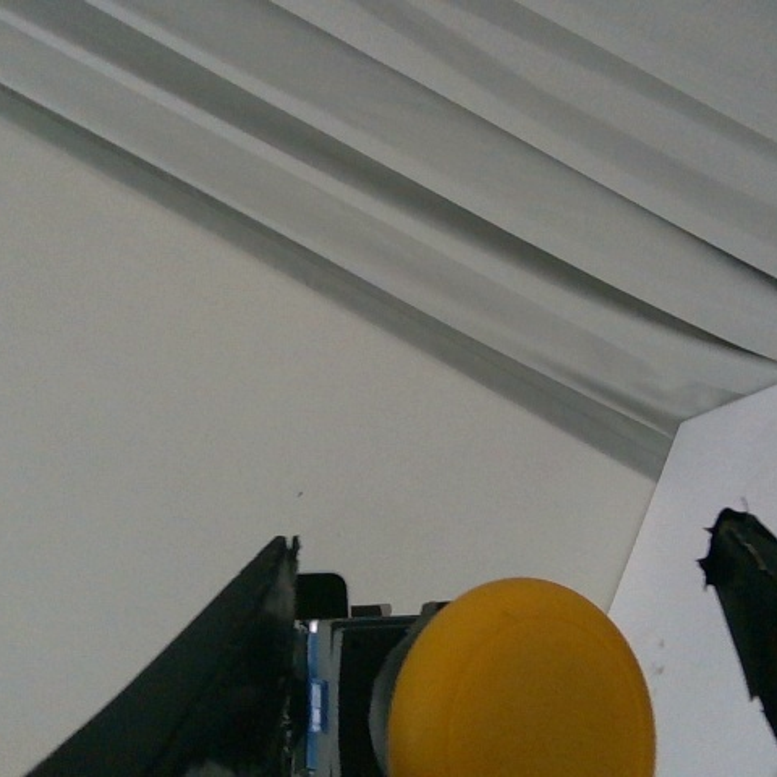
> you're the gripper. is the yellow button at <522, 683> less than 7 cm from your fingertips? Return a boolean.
True
